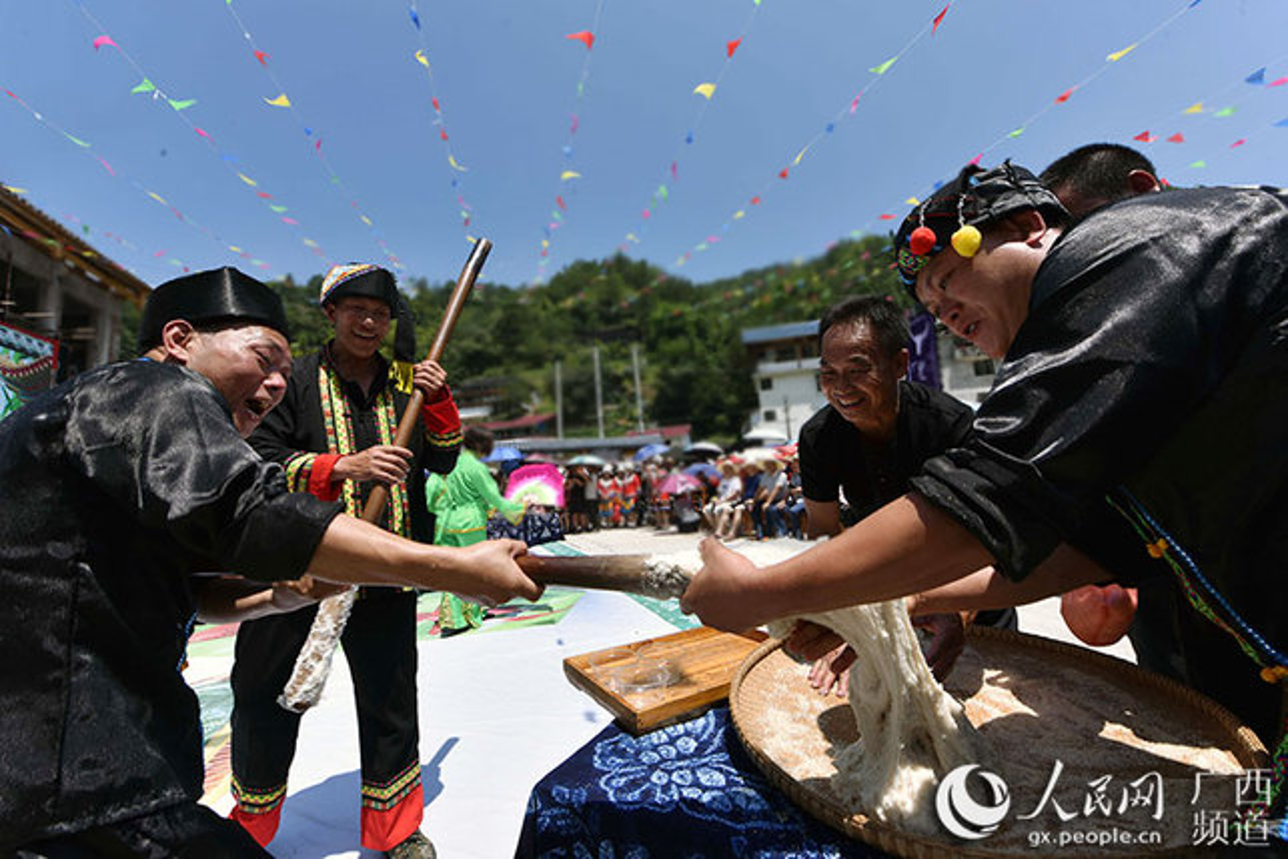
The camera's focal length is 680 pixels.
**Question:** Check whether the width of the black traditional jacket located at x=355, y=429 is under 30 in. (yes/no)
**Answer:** Yes.

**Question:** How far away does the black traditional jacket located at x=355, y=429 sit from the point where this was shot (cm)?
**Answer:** 196.7 cm.

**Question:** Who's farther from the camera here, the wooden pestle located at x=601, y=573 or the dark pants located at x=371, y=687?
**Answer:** The dark pants.

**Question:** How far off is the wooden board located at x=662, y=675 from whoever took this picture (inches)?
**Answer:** 64.0 in.

